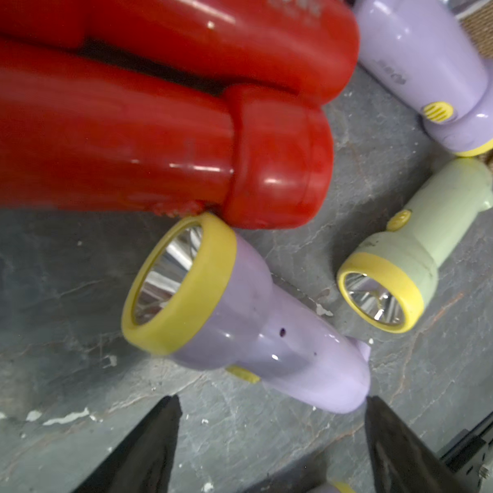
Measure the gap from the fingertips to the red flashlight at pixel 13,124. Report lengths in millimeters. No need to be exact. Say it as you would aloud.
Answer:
One hundred millimetres.
